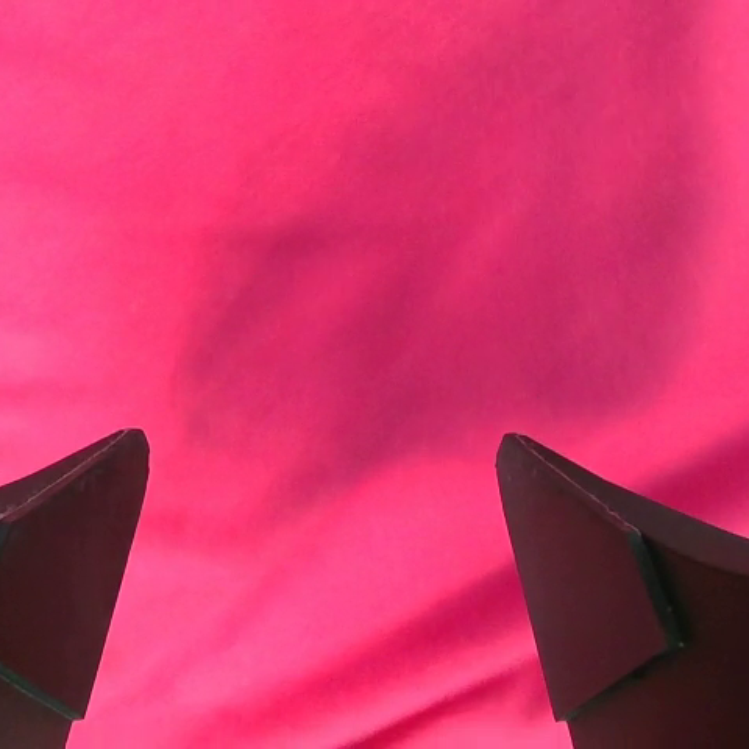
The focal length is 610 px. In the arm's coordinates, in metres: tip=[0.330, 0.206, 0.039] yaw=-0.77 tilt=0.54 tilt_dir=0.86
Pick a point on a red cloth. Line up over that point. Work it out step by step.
Red cloth: at (330, 242)
Spot straight below the gripper: (321, 422)
Error right in the image: about 0.001 m
Error up in the image: about 0.047 m
Image right, in the arm's axes = (cos(yaw), sin(yaw)) = (cos(-0.77), sin(-0.77)) = (0.718, -0.696)
Image up, in the arm's axes = (-sin(yaw), cos(yaw)) = (0.696, 0.718)
Move = error right * image right + error up * image up = 0.001 * (0.718, -0.696) + 0.047 * (0.696, 0.718) = (0.033, 0.033) m
New position = tip + move = (0.330, 0.206) + (0.033, 0.033) = (0.363, 0.239) m
Distance to move = sqrt(0.033^2 + 0.033^2) = 0.047 m
Lined up before the move (within 0.02 m)? 0.047 >= 0.02, so no
